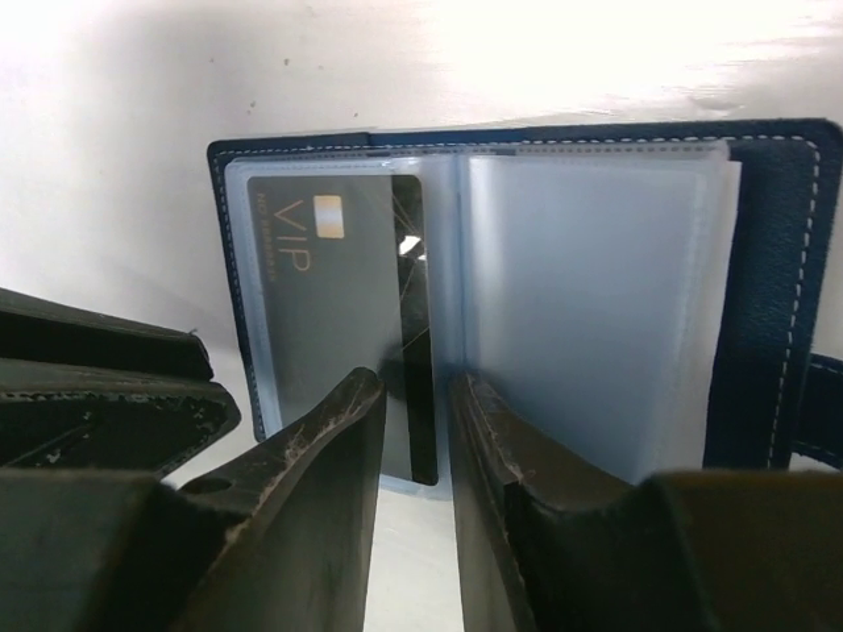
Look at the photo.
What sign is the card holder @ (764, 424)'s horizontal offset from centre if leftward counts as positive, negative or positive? Negative.
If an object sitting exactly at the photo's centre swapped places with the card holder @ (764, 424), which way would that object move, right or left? Right.
